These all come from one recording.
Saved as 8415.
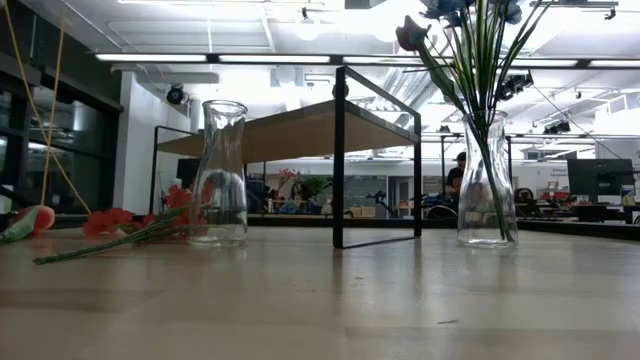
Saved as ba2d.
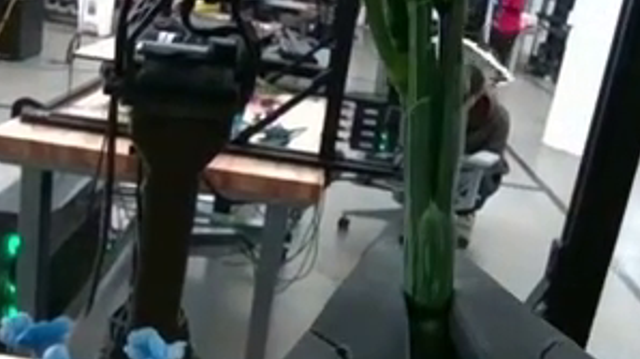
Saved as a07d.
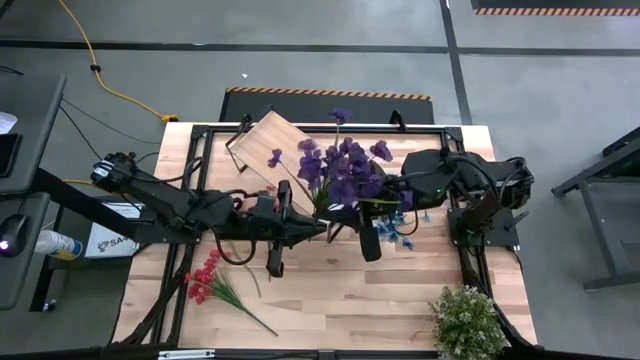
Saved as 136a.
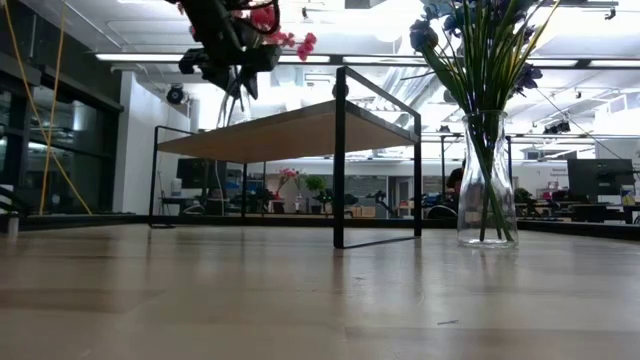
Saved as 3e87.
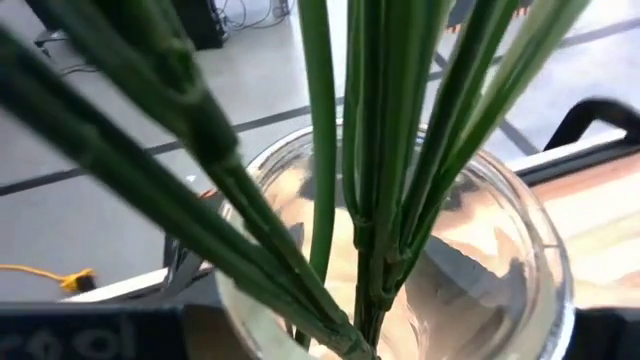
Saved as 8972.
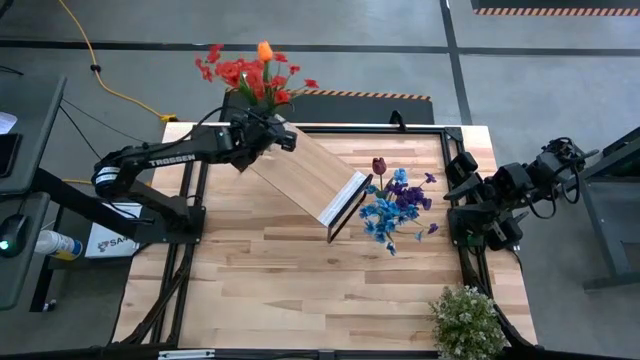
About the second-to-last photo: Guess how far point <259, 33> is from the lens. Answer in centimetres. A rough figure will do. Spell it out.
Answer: two hundred sixty-six centimetres
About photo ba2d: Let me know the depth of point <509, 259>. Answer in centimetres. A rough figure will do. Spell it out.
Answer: three hundred thirty-two centimetres
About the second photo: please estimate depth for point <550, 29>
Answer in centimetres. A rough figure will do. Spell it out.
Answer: four hundred ninety-three centimetres
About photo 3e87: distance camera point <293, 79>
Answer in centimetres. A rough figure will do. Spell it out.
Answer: two hundred eighteen centimetres
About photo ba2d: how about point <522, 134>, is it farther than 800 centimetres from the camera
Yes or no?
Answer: no
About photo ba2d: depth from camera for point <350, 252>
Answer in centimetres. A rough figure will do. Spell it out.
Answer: three hundred sixteen centimetres
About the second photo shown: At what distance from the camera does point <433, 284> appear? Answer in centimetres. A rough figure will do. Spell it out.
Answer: nine centimetres
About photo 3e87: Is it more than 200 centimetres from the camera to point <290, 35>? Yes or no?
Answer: yes
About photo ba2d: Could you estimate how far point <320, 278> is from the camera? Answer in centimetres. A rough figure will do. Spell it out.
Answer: two hundred eighty-nine centimetres
